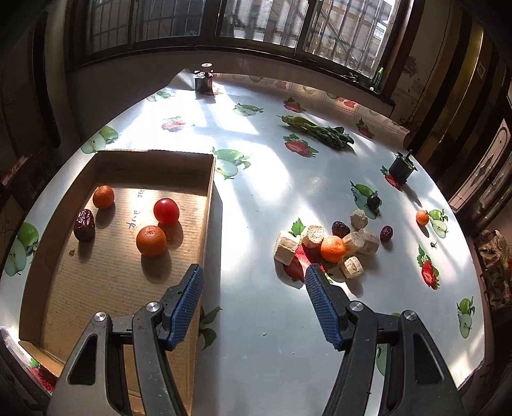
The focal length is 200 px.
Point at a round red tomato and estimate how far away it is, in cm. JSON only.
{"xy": [166, 210], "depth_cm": 19.7}
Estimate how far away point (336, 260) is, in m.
0.212
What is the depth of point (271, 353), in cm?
15.1
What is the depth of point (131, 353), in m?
0.120
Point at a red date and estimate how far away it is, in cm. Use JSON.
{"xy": [86, 217], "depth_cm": 17.0}
